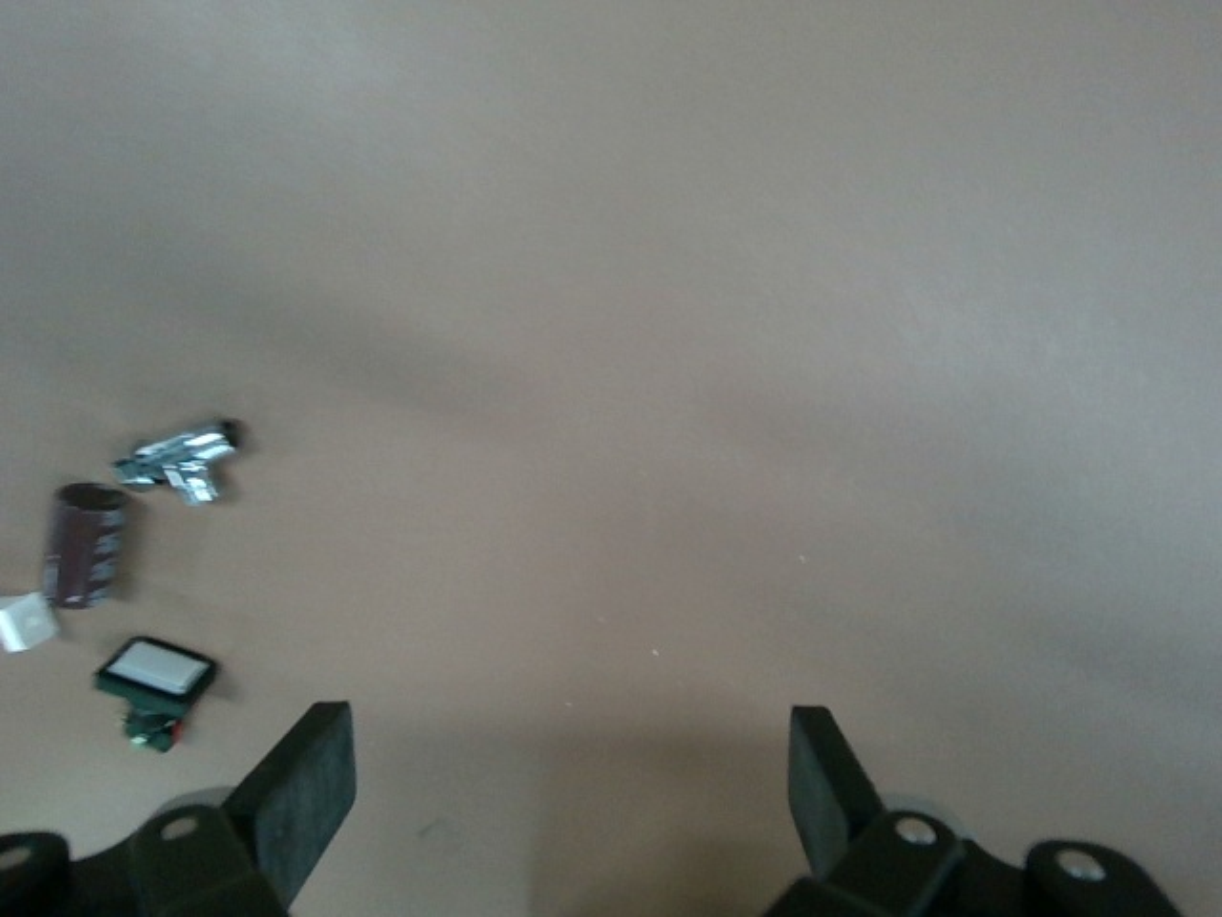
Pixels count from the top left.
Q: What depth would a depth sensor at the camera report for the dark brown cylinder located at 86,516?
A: 371 mm
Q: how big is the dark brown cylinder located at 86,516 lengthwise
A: 65 mm
